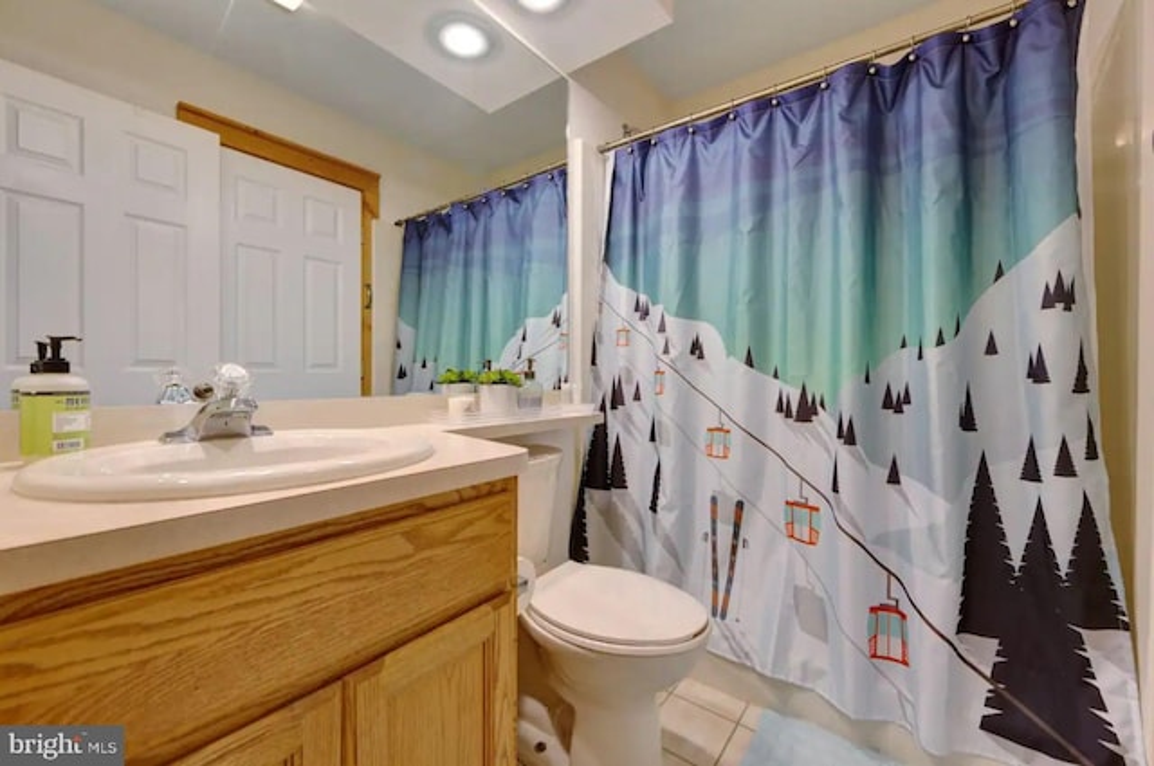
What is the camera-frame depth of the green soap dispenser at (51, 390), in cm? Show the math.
Edges: (47, 336), (61, 454)
Physical span across the line of sight ≈ 17.9 cm
Span in pixels = √((61 - 47)² + (454 - 336)²) = 119 px
Focal length ≈ 460 px
Distance from the camera = focal length × physical span / span in pixels = 460 × 17.9 / 119 = 69.2 cm
